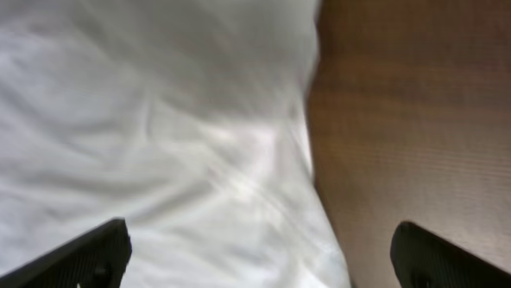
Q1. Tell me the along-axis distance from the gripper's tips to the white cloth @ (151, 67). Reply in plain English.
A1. To be level with the white cloth @ (151, 67), the gripper must still advance 11.9 centimeters.

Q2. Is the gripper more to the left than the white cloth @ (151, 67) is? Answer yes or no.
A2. no

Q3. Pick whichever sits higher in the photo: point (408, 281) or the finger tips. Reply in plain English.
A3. The finger tips are higher in the photo.

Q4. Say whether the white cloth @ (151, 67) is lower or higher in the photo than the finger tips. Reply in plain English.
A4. In the photo, the white cloth @ (151, 67) appears higher than the finger tips.

